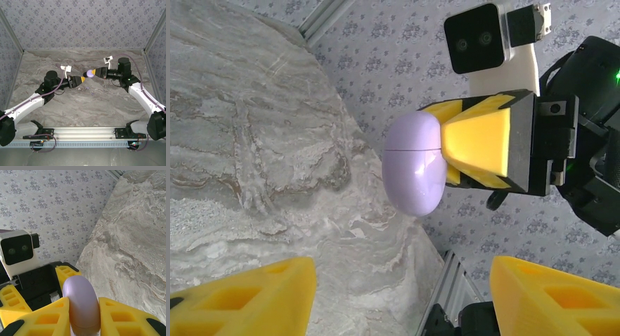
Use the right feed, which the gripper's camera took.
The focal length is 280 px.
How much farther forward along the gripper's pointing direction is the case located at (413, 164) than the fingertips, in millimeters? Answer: 35mm
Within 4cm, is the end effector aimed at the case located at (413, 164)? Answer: yes
